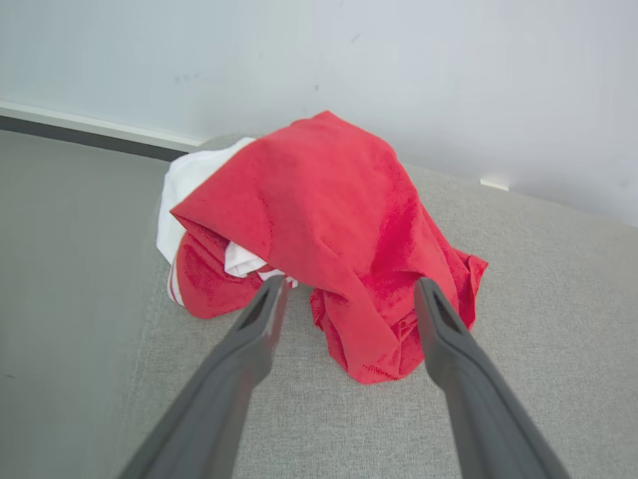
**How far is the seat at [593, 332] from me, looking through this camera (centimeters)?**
26.7 cm.

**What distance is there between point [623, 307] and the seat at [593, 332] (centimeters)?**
6.4 cm.

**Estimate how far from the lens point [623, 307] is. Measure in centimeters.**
29.2 cm.

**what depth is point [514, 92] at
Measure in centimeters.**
46.4 cm.

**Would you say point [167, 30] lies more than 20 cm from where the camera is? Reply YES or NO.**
YES.

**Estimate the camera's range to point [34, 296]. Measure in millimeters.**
523 mm.

